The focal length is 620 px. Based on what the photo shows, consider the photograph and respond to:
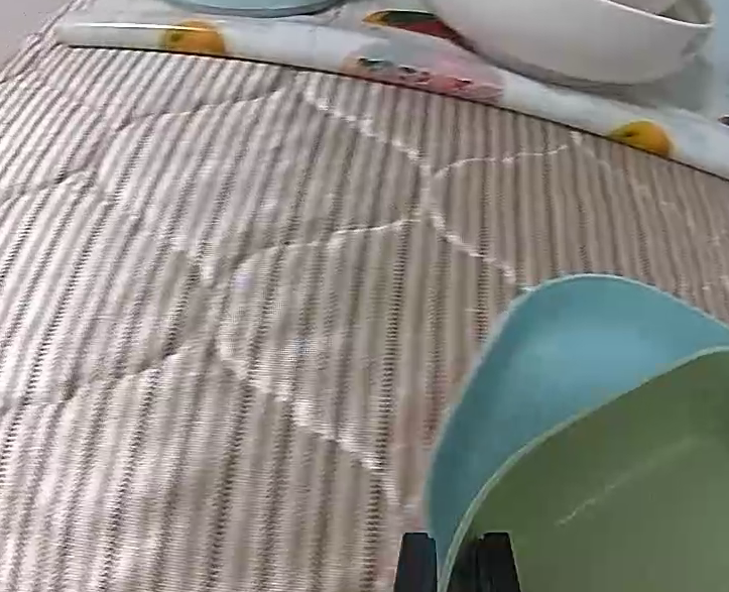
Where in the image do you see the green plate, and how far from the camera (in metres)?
(695, 550), 0.134 metres

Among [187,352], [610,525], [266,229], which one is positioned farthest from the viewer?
[266,229]

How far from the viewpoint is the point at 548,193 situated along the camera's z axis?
0.286 metres

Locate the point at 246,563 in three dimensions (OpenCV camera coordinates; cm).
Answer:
(-3.7, 7.7, 16.9)

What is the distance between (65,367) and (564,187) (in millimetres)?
234

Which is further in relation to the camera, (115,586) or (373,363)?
(373,363)

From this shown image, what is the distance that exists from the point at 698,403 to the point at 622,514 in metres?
0.036

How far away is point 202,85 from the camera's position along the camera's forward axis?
0.989ft

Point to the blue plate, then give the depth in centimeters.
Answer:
[564, 359], 19.7 centimeters

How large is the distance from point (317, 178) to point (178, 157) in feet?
0.208

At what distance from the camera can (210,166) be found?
0.869ft

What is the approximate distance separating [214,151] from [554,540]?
0.217 m

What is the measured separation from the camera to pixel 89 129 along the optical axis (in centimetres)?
27.4

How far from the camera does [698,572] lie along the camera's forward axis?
13.1 cm

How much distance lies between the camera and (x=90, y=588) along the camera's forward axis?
15.8 cm

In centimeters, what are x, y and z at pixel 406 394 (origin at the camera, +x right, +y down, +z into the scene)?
(1.4, 3.4, 21.1)

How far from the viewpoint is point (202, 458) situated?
187 mm

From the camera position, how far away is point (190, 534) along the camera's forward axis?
0.565 feet

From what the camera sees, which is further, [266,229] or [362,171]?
[362,171]
